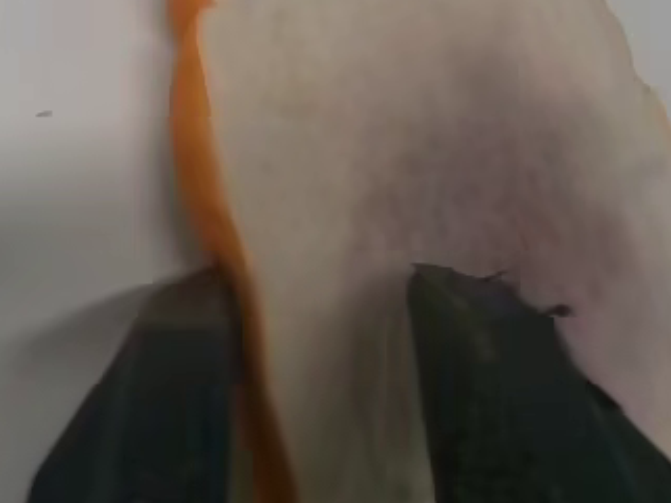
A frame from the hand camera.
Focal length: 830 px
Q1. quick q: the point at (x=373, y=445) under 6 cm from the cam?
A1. No

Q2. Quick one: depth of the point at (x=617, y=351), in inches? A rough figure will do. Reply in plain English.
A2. The point at (x=617, y=351) is at a depth of 5 in.

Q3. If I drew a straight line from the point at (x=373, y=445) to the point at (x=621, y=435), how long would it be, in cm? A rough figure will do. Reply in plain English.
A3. Straight-line distance, the point at (x=373, y=445) to the point at (x=621, y=435): 3 cm.

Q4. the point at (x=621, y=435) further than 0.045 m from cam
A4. Yes

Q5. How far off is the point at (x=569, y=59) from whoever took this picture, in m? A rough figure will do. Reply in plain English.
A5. The point at (x=569, y=59) lies at roughly 0.14 m from the camera.

